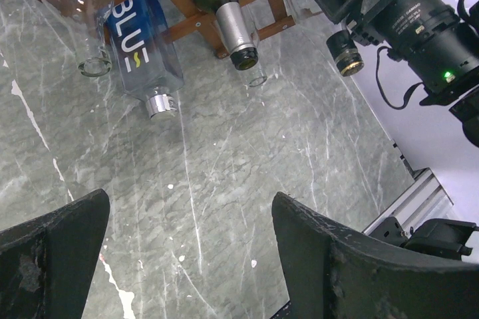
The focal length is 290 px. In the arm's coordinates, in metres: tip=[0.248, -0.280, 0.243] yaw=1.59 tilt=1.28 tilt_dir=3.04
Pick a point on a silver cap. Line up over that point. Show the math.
Silver cap: pixel (159, 104)
Going straight down, the gripper lands at: (124, 238)
Gap right in the picture ~ 0.013 m
Gap up in the picture ~ 0.141 m
Picture right, in the arm's axes = (cos(yaw), sin(yaw)) = (cos(1.59), sin(1.59)) = (-0.019, 1.000)
Picture up, in the arm's axes = (-sin(yaw), cos(yaw)) = (-1.000, -0.019)
Move = gap right * picture right + gap up * picture up = 0.013 * (-0.019, 1.000) + 0.141 * (-1.000, -0.019) = (-0.141, 0.010) m
Target = tip + move = (0.248, -0.280) + (-0.141, 0.010) = (0.107, -0.270) m
Distance to move = sqrt((-0.141)**2 + 0.010**2) = 0.141 m
Lined up before the move (within 0.02 m)? 0.141 >= 0.02, so no
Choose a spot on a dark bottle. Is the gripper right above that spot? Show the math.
Dark bottle: pixel (224, 13)
Going straight down, the gripper lands at: (124, 238)
Gap right in the picture ~ 0.058 m
Gap up in the picture ~ 0.222 m
Picture right, in the arm's axes = (cos(yaw), sin(yaw)) = (cos(1.59), sin(1.59)) = (-0.019, 1.000)
Picture up, in the arm's axes = (-sin(yaw), cos(yaw)) = (-1.000, -0.019)
Move = gap right * picture right + gap up * picture up = 0.058 * (-0.019, 1.000) + 0.222 * (-1.000, -0.019) = (-0.223, 0.054) m
Target = tip + move = (0.248, -0.280) + (-0.223, 0.054) = (0.025, -0.226) m
Distance to move = sqrt((-0.223)**2 + 0.054**2) = 0.229 m
Lined up (within 0.02 m)? 0.229 >= 0.02, so no
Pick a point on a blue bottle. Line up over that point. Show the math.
Blue bottle: pixel (136, 23)
Going straight down, the gripper lands at: (124, 238)
Gap right in the picture ~ -0.027 m, after correcting for the viewing angle (in raw pixels, the point is right of the landing spot)
Gap up in the picture ~ 0.229 m
Picture right, in the arm's axes = (cos(yaw), sin(yaw)) = (cos(1.59), sin(1.59)) = (-0.019, 1.000)
Picture up, in the arm's axes = (-sin(yaw), cos(yaw)) = (-1.000, -0.019)
Move = gap right * picture right + gap up * picture up = -0.027 * (-0.019, 1.000) + 0.229 * (-1.000, -0.019) = (-0.228, -0.031) m
Target = tip + move = (0.248, -0.280) + (-0.228, -0.031) = (0.020, -0.311) m
Distance to move = sqrt((-0.228)**2 + (-0.031)**2) = 0.230 m
Lined up before the move (within 0.02 m)? 0.230 >= 0.02, so no
